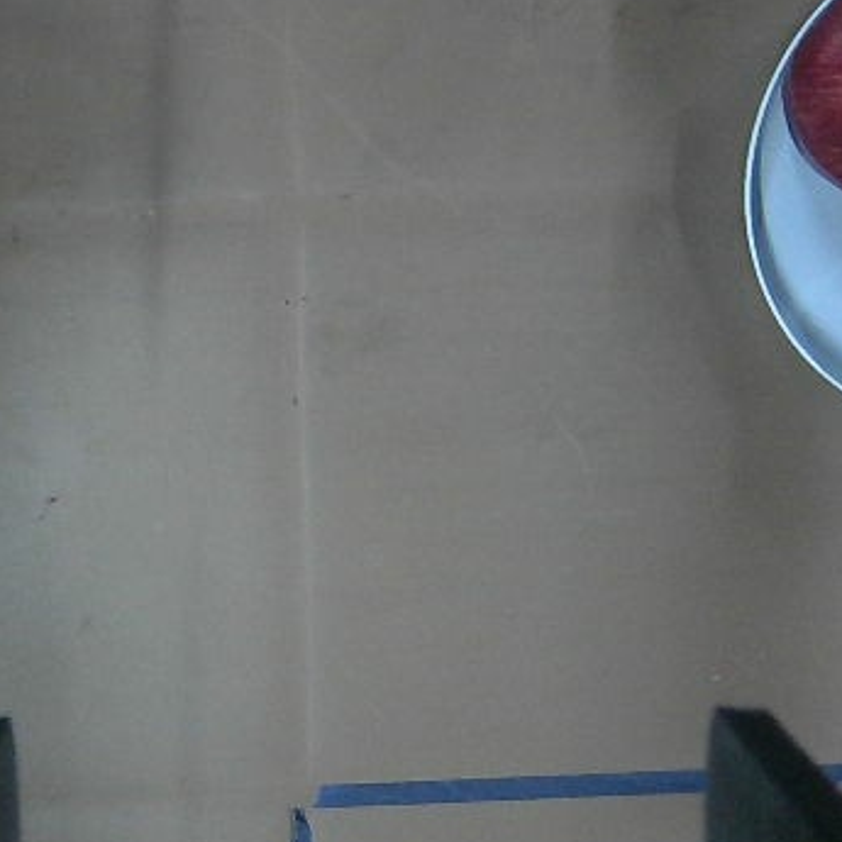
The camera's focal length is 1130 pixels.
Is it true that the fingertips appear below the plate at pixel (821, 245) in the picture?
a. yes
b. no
a.
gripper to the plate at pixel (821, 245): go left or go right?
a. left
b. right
b.
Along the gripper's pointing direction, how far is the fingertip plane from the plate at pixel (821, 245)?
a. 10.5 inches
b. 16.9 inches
a.
